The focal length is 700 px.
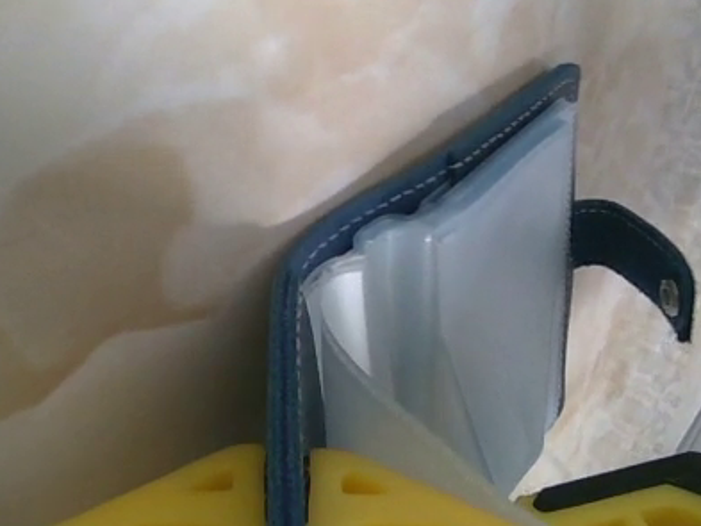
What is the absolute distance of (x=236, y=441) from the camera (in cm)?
10.7

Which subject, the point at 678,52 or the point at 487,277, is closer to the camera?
the point at 487,277

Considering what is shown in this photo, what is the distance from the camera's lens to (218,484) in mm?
82

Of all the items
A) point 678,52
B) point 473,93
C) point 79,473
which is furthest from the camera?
point 678,52

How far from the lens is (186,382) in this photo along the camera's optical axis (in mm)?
94

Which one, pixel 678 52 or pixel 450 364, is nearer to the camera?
pixel 450 364

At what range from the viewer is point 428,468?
0.288 feet

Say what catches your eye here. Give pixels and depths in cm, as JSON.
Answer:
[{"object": "card holder", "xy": [288, 348], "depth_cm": 9.4}]

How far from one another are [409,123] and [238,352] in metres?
0.049

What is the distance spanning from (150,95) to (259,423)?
2.21 inches

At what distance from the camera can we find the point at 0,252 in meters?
0.067

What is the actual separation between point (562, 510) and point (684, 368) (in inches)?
13.51

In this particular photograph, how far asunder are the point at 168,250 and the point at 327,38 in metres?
0.038

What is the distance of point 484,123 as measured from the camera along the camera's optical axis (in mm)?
139

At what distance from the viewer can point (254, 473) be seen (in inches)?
3.26

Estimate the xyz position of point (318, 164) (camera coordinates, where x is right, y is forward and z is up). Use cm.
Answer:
(-0.5, 10.3, 1.5)

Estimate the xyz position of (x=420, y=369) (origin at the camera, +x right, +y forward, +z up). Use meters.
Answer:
(0.012, 0.131, -0.019)

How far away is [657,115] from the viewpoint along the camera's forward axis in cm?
24.4
